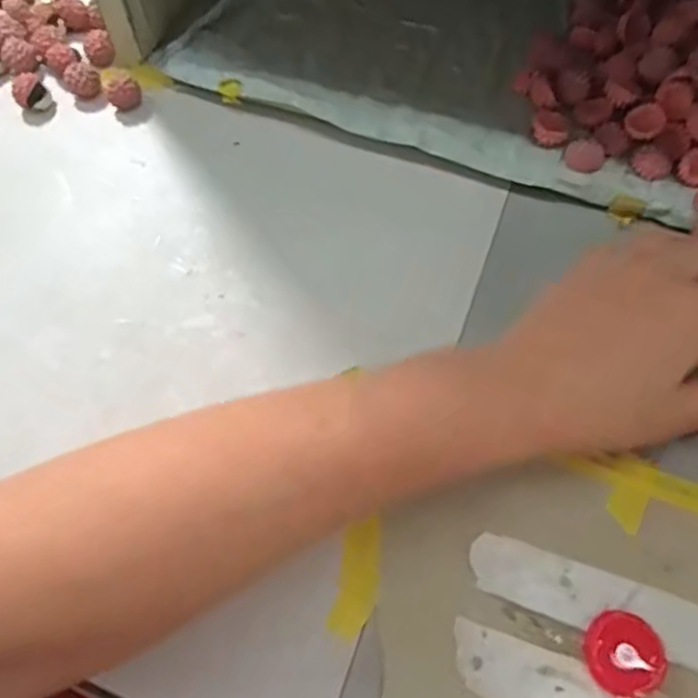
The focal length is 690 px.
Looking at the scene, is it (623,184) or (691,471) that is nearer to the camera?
(691,471)

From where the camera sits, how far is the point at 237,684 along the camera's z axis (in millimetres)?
265

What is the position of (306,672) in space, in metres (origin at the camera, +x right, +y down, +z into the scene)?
(-0.016, 0.122, 0.269)

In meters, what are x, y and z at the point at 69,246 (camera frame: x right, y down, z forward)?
(-0.148, -0.054, 0.357)

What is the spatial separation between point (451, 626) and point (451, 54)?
0.31 meters

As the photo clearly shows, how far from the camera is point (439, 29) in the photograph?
0.41m

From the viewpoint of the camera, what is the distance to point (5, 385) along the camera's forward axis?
325 millimetres

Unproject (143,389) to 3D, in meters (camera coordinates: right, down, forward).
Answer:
(-0.096, 0.019, 0.321)

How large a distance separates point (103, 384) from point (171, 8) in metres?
0.24

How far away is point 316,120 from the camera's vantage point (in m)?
0.38

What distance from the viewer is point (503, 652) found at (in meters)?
0.27

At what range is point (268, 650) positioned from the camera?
273 millimetres

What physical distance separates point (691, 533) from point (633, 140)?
0.647ft

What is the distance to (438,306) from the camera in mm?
341

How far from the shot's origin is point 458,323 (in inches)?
13.27

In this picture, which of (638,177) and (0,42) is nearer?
(638,177)

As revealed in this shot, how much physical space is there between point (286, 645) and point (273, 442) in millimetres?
96

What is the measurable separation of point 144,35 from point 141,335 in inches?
7.41

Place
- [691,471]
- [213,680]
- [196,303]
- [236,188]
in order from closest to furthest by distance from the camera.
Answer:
[213,680] < [691,471] < [196,303] < [236,188]

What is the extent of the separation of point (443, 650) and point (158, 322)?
0.636ft

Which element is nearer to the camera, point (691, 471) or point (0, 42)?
point (691, 471)

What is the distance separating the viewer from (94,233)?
362 millimetres

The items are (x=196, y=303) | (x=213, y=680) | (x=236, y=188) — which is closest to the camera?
(x=213, y=680)
